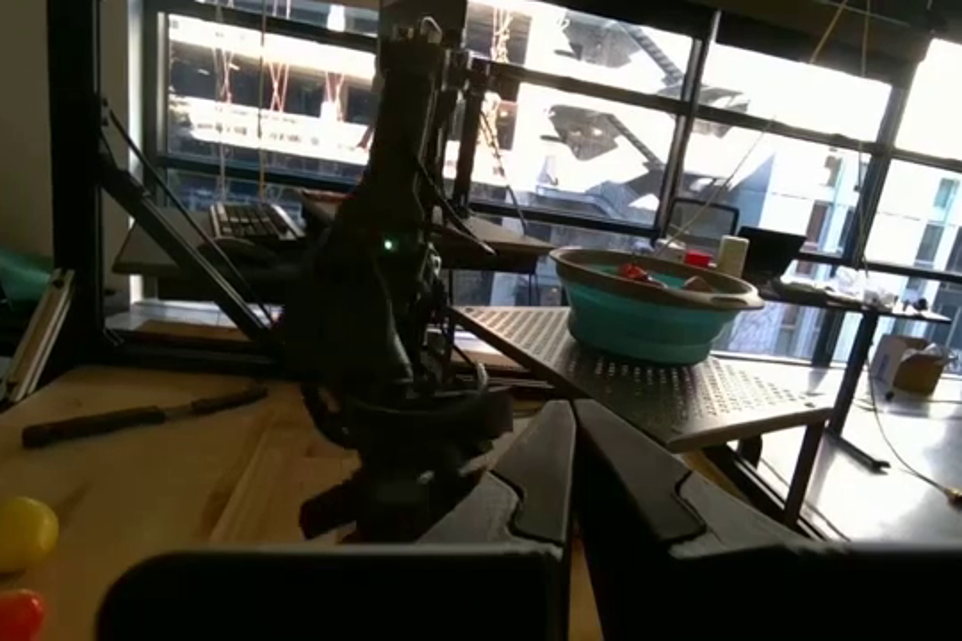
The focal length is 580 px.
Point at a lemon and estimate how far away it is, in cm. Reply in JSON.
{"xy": [11, 527], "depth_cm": 34.6}
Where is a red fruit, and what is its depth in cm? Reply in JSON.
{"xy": [8, 615], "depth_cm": 29.9}
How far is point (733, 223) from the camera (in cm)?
360.0
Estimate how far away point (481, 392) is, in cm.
38.6
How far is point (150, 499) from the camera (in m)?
0.444
